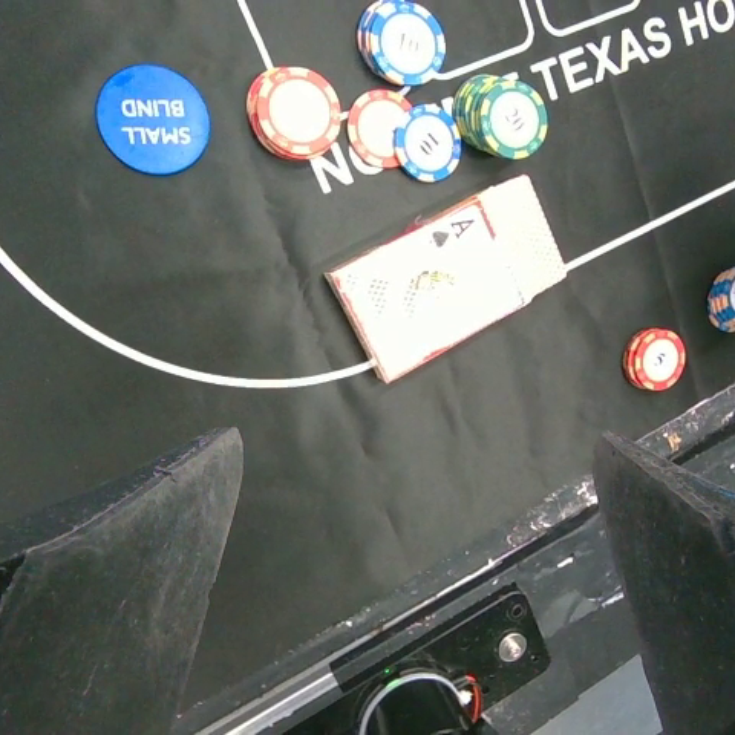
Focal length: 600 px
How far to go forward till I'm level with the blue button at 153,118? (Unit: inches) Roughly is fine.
7 in
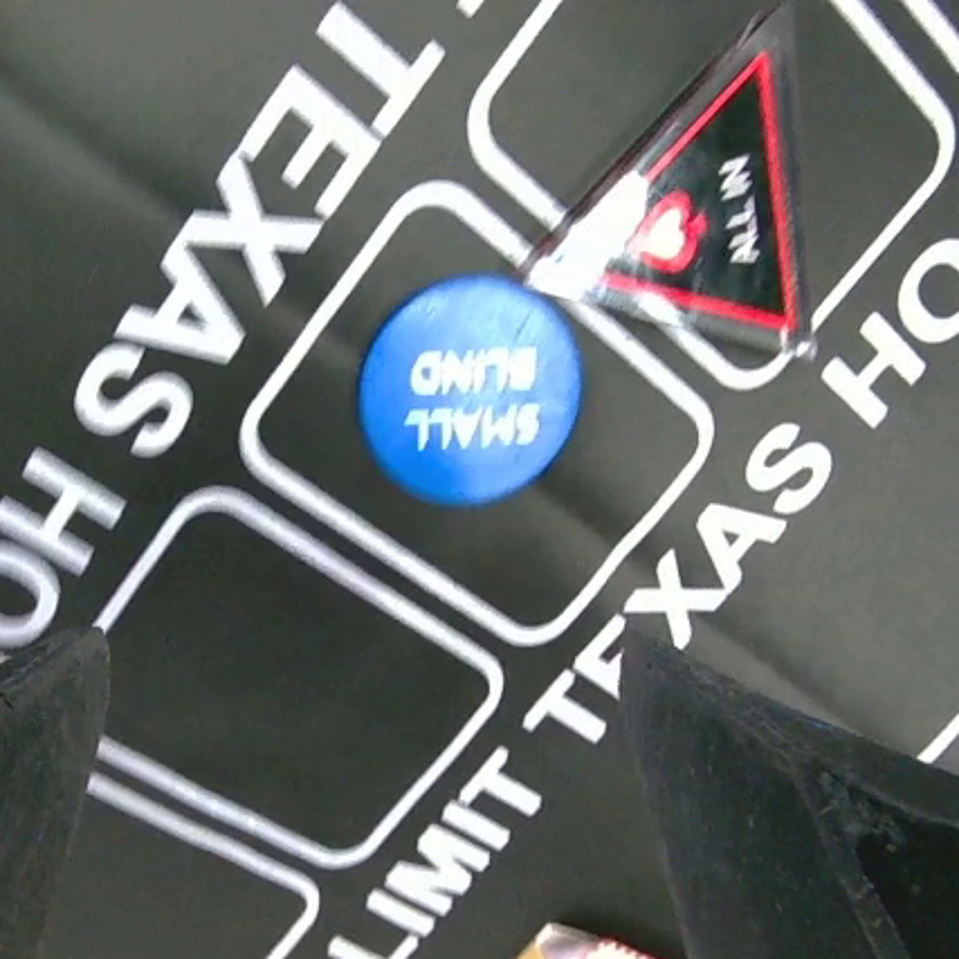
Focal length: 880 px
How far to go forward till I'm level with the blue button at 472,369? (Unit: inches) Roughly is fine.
3 in
